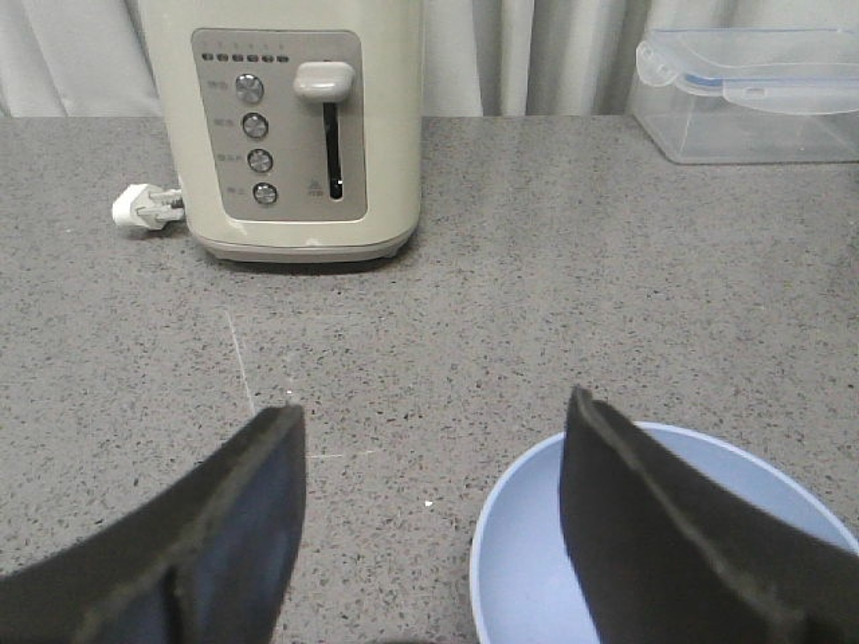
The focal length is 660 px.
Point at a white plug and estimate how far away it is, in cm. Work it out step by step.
Position in the image: (148, 207)
Opposite edges: (146, 227), (151, 183)
Apparent span = √((151 - 146)² + (227 - 183)²) = 44 px
Physical span ≈ 3.0 cm
Depth = focal length × physical span / apparent span = 660 × 3.0 / 44 = 45.0 cm
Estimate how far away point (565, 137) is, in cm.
59.8
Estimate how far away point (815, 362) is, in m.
0.372
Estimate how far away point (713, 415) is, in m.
0.340
